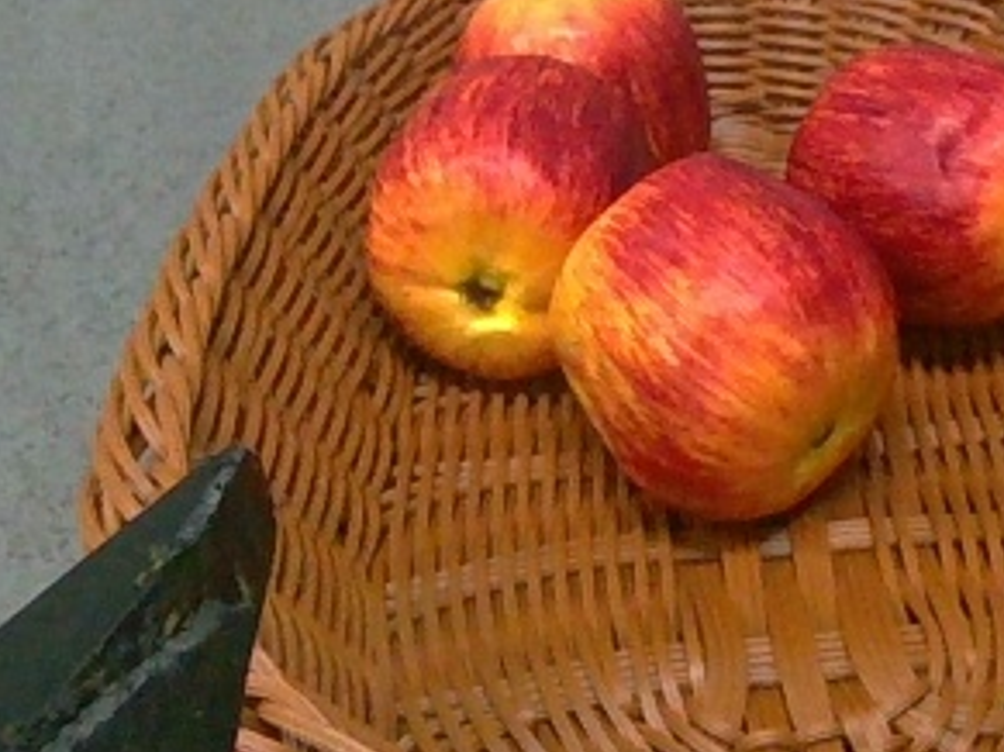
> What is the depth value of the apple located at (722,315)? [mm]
258 mm.
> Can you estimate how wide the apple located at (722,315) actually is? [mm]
68 mm.
